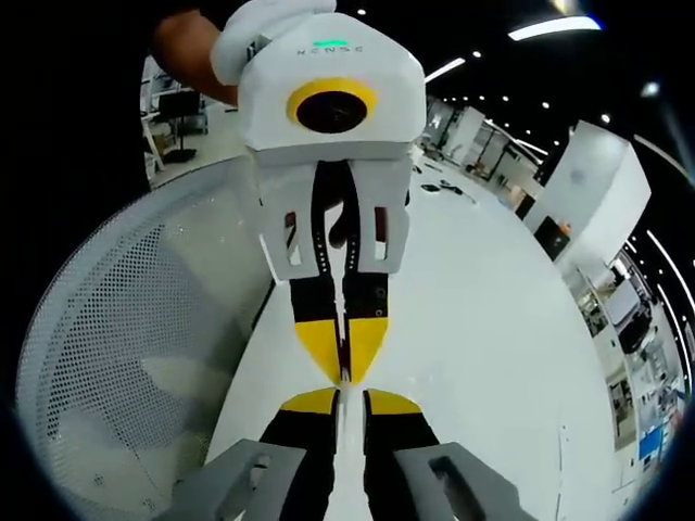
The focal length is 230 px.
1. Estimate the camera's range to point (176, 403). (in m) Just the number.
0.144
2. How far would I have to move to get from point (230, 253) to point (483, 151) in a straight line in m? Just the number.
6.642
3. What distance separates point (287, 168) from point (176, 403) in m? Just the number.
0.219
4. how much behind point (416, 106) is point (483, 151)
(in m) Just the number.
4.545
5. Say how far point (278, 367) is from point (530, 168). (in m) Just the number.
6.408
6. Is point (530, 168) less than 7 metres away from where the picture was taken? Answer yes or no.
Yes.
